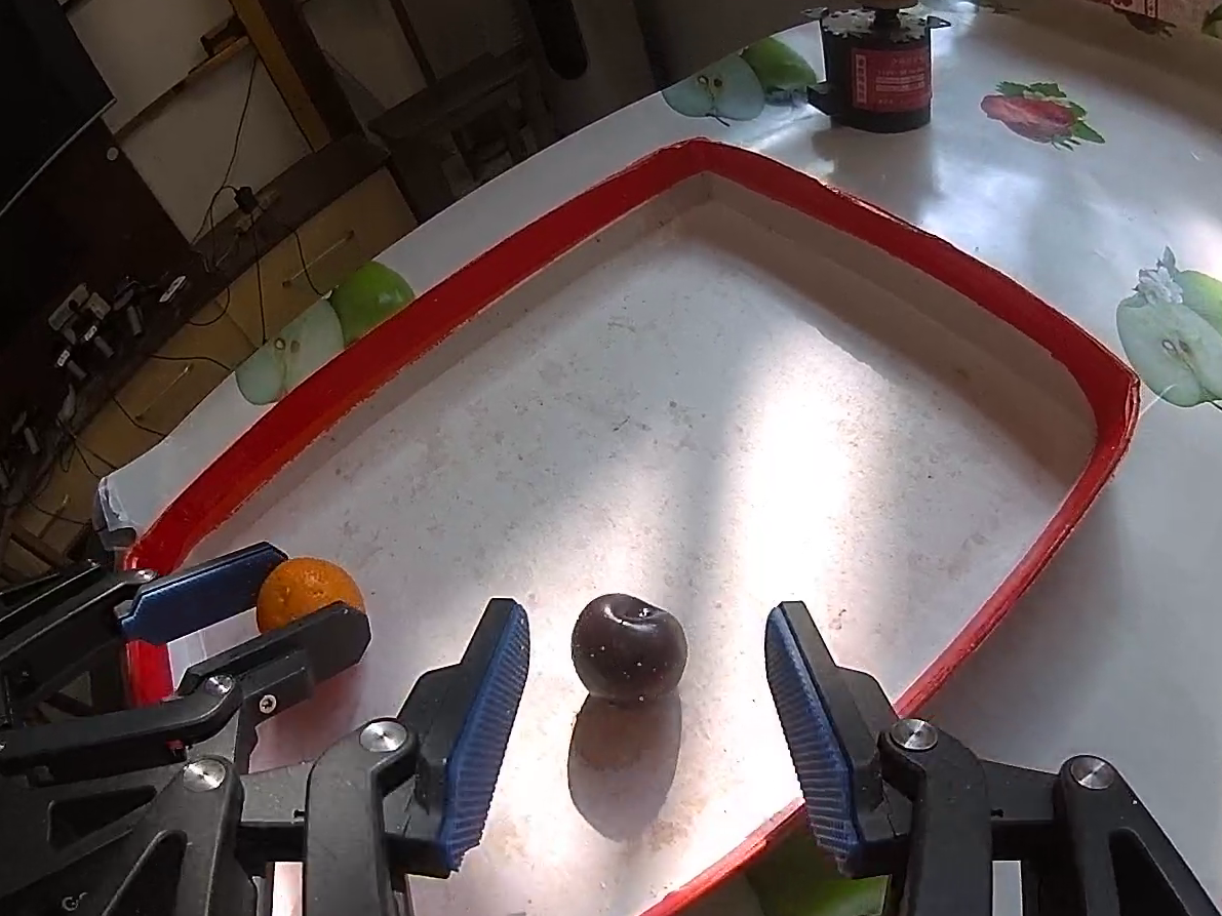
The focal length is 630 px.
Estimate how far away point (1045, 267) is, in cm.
20.6
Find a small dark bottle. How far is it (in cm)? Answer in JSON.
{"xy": [879, 64], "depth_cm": 25.0}
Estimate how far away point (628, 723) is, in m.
0.15
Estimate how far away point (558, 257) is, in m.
0.24
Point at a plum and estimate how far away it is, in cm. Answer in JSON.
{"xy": [628, 646], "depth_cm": 13.8}
